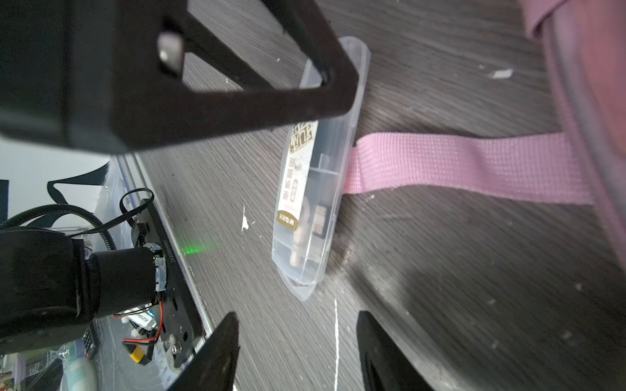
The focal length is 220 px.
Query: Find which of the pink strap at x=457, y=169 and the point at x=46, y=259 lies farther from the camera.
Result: point at x=46, y=259
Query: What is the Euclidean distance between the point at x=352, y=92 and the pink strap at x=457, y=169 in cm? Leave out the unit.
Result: 5.5
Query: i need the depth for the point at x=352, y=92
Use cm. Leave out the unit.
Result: 8.6
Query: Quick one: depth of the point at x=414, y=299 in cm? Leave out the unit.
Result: 10.9
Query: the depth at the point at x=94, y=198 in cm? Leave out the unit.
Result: 48.2
